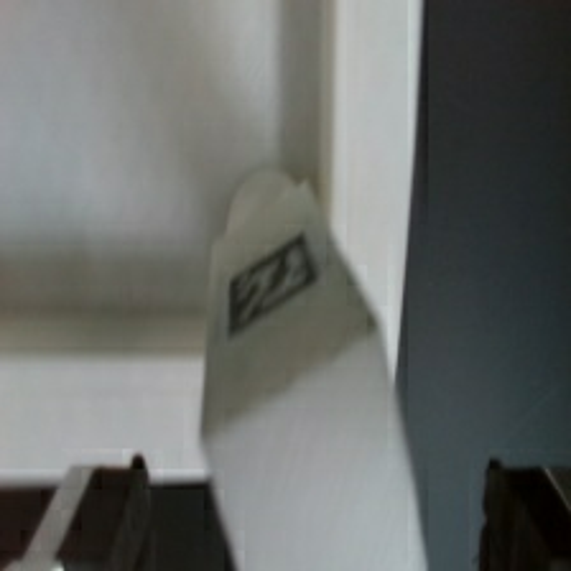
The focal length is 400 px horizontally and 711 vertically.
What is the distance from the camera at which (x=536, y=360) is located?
0.616ft

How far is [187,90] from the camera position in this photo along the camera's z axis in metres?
0.145

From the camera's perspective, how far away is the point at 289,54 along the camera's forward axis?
148 mm

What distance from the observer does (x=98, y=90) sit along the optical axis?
0.141 m

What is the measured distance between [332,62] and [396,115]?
0.075 ft

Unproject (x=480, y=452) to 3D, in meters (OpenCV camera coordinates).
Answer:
(0.091, 0.046, 0.192)

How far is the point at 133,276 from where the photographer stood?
153mm

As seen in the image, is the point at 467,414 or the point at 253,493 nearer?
the point at 253,493

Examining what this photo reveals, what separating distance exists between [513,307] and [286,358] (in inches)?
5.76

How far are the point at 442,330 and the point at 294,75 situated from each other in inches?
3.56

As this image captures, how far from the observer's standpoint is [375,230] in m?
0.136

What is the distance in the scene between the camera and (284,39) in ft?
0.481

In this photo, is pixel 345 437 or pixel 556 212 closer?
pixel 345 437

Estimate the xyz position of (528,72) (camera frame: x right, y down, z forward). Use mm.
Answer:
(97, -48, 164)

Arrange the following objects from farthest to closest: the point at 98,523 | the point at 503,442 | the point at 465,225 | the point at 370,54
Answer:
1. the point at 503,442
2. the point at 465,225
3. the point at 370,54
4. the point at 98,523

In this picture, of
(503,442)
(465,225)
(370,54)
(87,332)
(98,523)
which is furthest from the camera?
(503,442)

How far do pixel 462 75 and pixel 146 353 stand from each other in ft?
0.439

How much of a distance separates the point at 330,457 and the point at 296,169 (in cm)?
9.2

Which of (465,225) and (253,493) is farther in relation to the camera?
(465,225)

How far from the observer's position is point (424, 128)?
161 mm

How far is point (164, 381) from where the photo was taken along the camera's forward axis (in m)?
0.137

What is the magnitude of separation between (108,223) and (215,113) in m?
0.046

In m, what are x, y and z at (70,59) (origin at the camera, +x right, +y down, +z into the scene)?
(-0.075, -0.043, 0.138)
